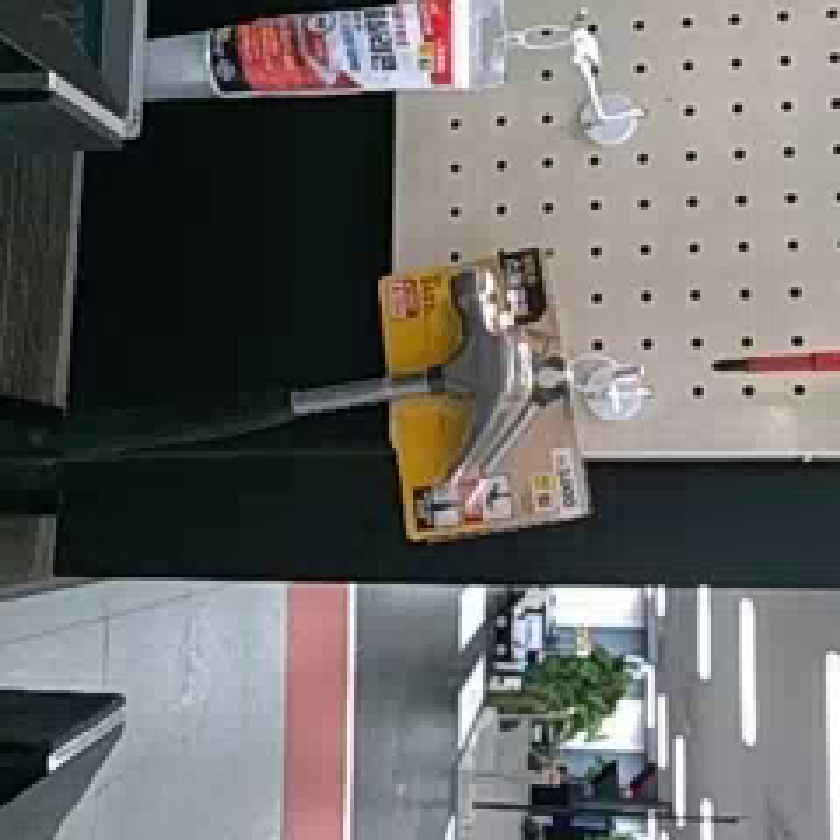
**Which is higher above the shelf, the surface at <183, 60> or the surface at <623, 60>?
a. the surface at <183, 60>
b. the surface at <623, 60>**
b. the surface at <623, 60>

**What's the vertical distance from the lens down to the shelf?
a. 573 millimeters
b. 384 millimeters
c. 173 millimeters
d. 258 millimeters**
b. 384 millimeters

